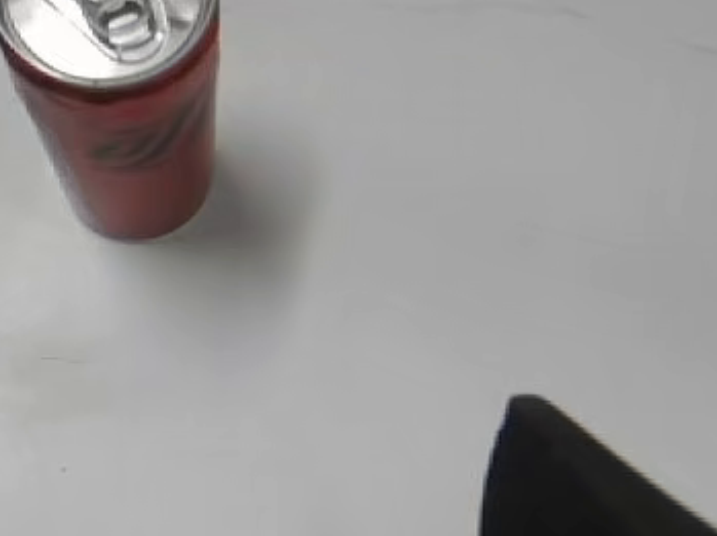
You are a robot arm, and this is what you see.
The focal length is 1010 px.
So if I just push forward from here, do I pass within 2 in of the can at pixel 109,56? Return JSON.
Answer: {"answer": true}
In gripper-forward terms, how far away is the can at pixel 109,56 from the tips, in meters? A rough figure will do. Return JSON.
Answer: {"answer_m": 0.14}
